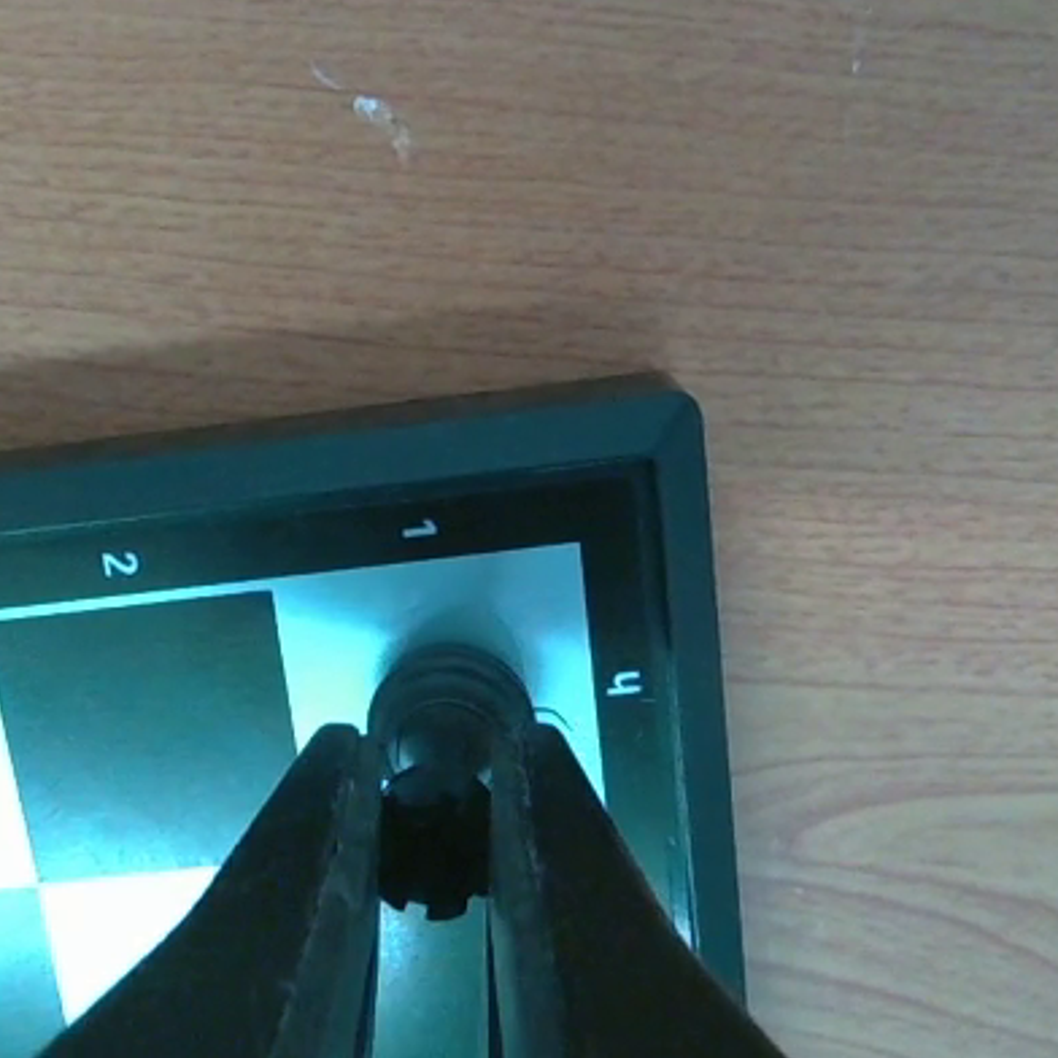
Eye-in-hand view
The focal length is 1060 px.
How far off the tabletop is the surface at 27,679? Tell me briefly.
Measured up from the tabletop, the surface at 27,679 is at 1.6 centimetres.
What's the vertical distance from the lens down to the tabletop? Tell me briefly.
The lens's height over the tabletop is 12.3 centimetres.
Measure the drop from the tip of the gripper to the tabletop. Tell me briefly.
The tool tip's height over the tabletop is 3.5 centimetres.
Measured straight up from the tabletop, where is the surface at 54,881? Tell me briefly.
Measured up from the tabletop, the surface at 54,881 is at 1.6 centimetres.
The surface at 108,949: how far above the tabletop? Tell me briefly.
Measured up from the tabletop, the surface at 108,949 is at 1.6 centimetres.
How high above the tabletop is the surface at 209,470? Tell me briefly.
The surface at 209,470 is 1.6 centimetres above the tabletop.
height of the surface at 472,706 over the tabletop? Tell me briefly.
The surface at 472,706 is 2.5 centimetres above the tabletop.
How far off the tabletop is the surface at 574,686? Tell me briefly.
Relative to the tabletop, the height of the surface at 574,686 is 1.7 centimetres.
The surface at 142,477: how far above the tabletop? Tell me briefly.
Measured up from the tabletop, the surface at 142,477 is at 1.5 centimetres.
